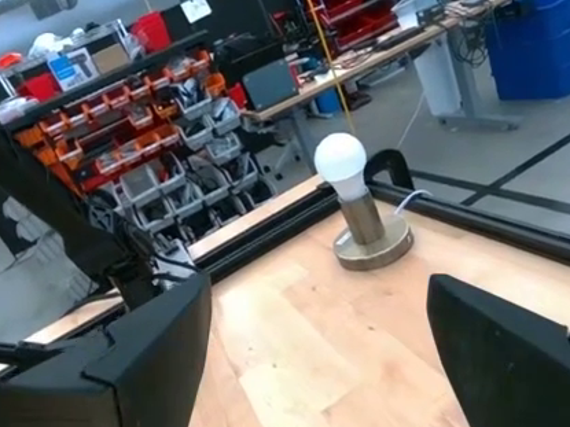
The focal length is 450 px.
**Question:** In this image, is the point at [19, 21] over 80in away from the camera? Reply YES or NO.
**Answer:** YES

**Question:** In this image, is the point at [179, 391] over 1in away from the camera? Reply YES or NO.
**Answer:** YES

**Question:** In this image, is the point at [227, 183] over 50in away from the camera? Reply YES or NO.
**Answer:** YES

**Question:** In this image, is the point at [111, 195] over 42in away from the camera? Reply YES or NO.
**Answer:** YES

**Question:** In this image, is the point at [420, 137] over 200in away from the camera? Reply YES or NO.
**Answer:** NO

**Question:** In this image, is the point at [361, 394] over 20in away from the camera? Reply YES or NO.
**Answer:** NO

